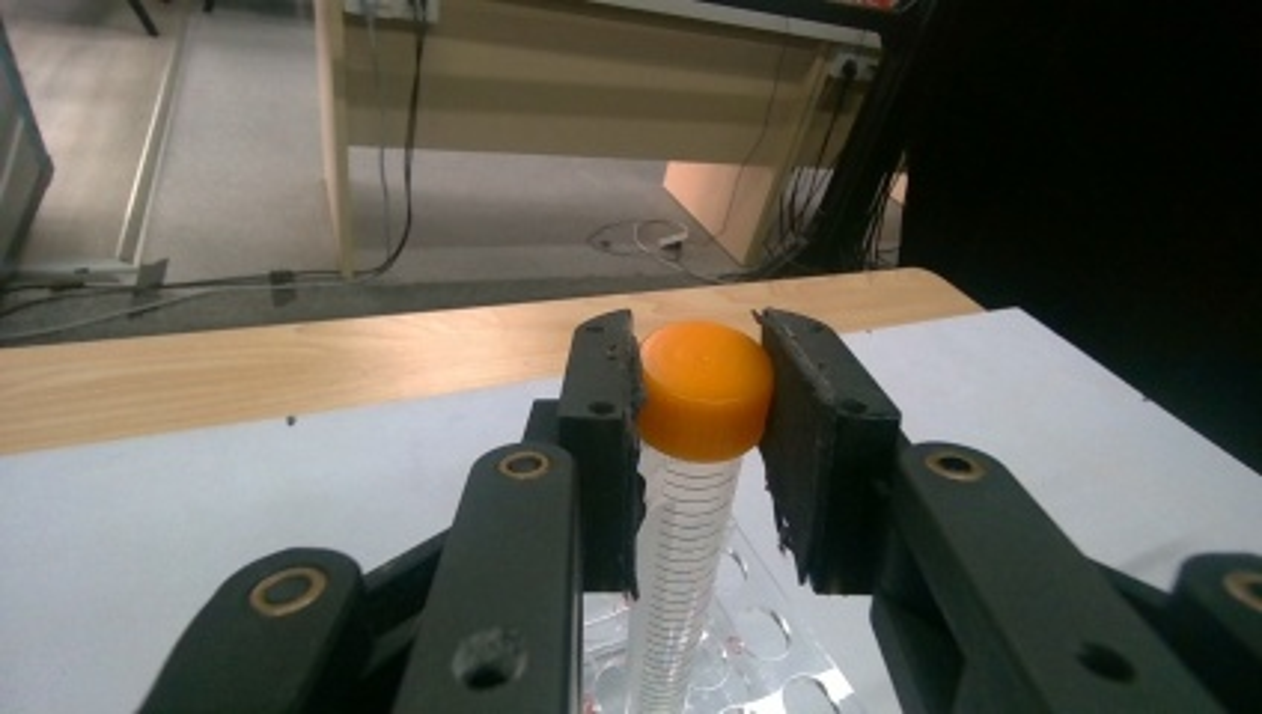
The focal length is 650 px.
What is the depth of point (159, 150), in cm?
186.8
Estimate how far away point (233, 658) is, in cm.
4.8
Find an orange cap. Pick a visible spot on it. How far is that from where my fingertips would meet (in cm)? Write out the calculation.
Where the fingertips would meet: at (688, 368), depth ~ 11.2 cm
Orange cap: at (706, 364), depth ~ 8.9 cm
Forward = object depth - fingertip depth = 8.9 - 11.2 = -2.3 cm
Right of the fingertips ~ 0.1 cm
Down from the fingertips ~ -0.1 cm
Distance = sqrt(forward**2 + right**2 + down**2) = sqrt((-2.3)**2 + 0.1**2 + (-0.1)**2) = 2.3 cm
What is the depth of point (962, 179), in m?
1.313
